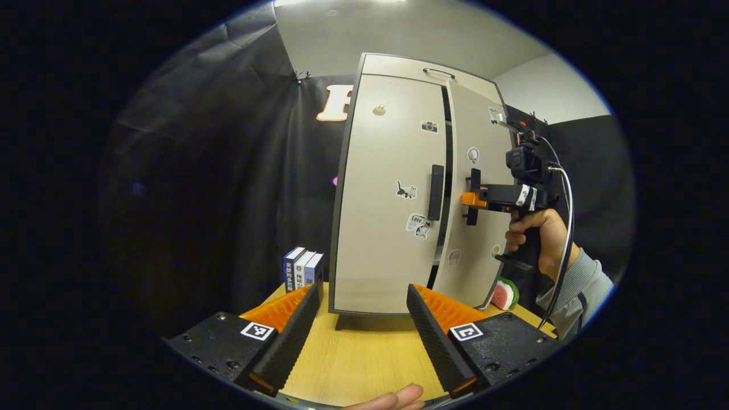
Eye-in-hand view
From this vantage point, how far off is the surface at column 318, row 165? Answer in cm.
83.1 cm

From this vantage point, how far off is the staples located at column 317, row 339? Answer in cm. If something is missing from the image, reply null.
null

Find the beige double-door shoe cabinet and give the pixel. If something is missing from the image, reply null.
column 393, row 171

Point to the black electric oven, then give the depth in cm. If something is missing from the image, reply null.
null

